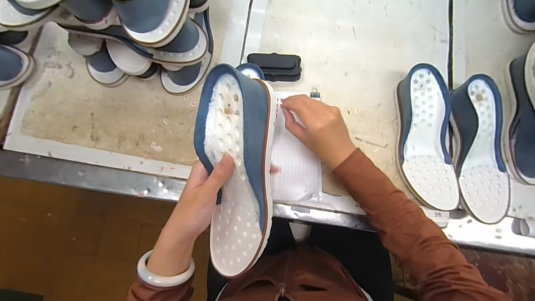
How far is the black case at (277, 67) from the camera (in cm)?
45.9
